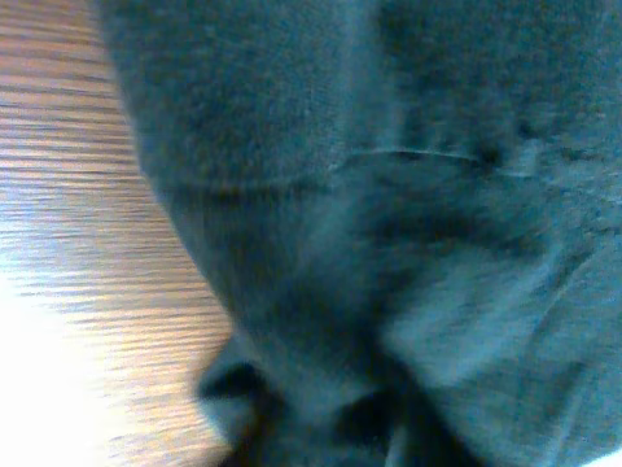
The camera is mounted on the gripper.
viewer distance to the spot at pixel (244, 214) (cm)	9.5
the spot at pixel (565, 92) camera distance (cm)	10.1
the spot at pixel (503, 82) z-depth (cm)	9.7
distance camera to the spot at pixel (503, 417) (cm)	15.0
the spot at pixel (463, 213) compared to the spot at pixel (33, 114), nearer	spot at pixel (33, 114)
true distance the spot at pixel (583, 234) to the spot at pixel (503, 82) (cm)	5.7
